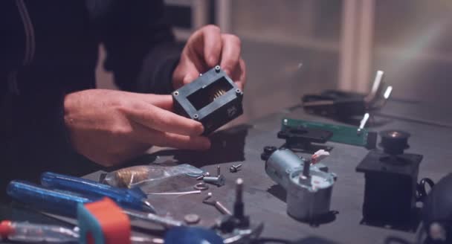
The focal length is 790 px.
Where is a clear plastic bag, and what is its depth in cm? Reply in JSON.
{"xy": [149, 174], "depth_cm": 88.5}
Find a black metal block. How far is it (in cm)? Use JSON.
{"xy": [389, 187], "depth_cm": 77.7}
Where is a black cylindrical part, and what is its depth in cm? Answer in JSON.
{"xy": [394, 141], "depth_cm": 79.9}
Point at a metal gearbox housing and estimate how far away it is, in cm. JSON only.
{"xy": [298, 187], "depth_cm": 78.0}
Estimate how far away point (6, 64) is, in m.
1.127
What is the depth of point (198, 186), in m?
0.871
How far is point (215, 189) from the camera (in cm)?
87.0
